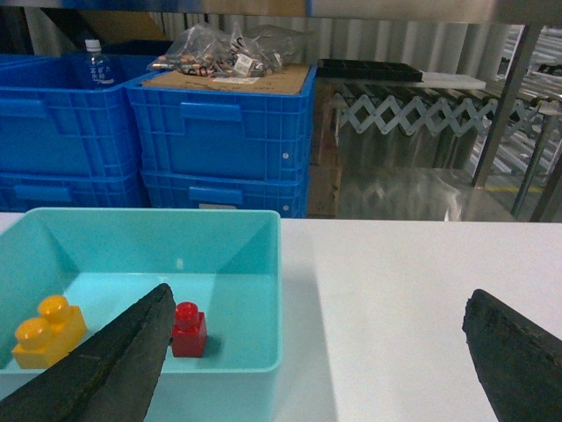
[request] Estimate the camera's range to the point at (278, 144). (Unit: millimetres)
[reply] 618 mm
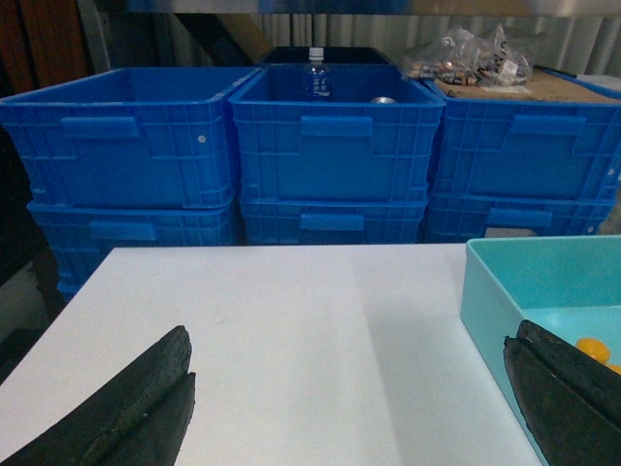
[request] Estimate the camera's range to the point at (521, 395). (Unit: millimetres)
[reply] 101 mm
